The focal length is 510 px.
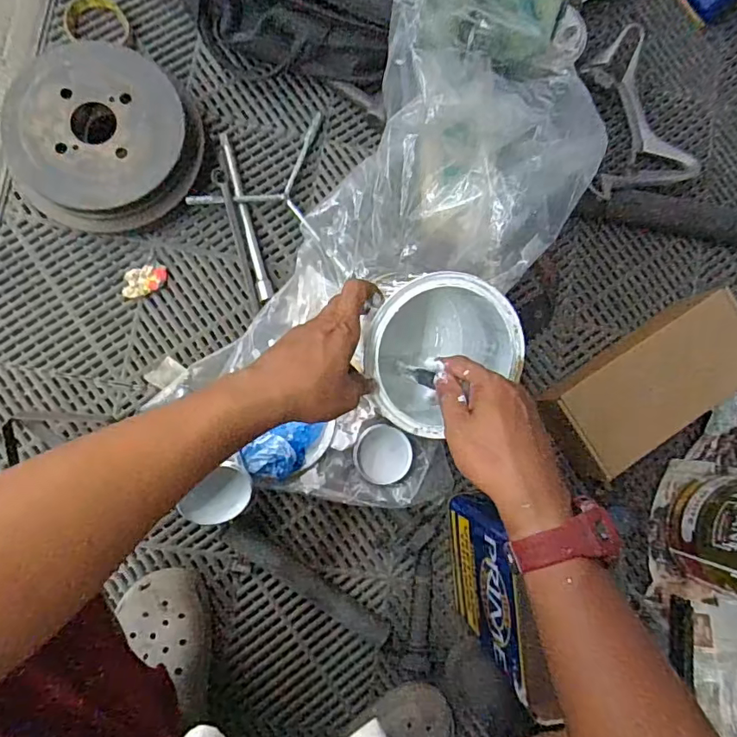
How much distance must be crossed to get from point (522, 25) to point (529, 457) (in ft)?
1.824

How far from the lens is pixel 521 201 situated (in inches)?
24.04

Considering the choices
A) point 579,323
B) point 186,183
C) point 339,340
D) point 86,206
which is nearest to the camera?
point 339,340

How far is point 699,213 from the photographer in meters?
0.771

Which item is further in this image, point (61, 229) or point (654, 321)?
point (654, 321)

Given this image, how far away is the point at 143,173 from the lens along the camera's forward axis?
628 mm

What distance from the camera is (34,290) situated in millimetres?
666

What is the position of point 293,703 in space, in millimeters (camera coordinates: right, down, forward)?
(-96, 432, 652)

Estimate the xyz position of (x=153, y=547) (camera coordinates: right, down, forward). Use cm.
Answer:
(-27.7, 23.1, 65.2)

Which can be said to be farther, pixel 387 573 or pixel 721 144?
pixel 721 144

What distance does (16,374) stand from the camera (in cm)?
65.7

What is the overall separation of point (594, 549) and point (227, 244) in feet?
1.915

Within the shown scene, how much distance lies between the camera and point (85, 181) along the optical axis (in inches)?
24.40

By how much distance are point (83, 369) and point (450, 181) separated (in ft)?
1.754

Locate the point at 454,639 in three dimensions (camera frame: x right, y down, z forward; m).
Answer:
(0.114, 0.360, 0.674)

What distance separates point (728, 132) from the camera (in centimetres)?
78.7

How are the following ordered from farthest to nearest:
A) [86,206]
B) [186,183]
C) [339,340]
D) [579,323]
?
[579,323]
[186,183]
[86,206]
[339,340]

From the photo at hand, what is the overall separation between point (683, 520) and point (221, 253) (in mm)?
724

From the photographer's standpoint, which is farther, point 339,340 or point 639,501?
point 639,501

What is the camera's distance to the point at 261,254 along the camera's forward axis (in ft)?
2.292

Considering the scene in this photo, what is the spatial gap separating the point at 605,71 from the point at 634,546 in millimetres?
703

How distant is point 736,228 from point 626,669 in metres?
0.742

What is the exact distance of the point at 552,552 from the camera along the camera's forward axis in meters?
0.342
